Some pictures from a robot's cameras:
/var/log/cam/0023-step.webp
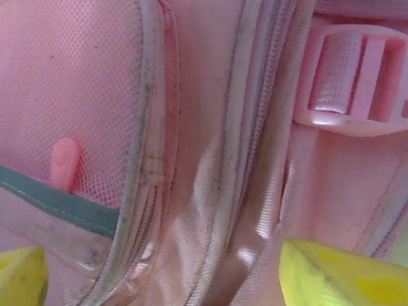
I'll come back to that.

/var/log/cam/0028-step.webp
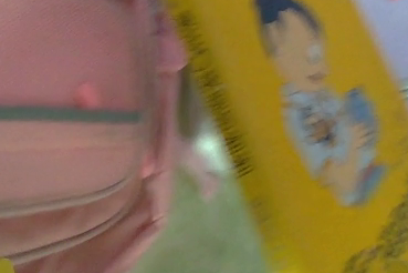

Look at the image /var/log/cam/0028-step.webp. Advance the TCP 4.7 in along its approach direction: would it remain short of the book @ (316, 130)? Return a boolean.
false
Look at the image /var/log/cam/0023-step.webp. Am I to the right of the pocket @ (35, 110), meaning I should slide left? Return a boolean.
true
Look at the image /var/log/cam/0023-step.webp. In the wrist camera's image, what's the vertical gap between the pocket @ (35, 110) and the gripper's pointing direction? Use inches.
up by 0.5 in
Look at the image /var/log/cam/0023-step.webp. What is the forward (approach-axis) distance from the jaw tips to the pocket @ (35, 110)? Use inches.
about 2.7 in
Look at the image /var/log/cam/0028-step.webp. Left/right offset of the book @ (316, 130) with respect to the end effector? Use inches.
right by 1.8 in
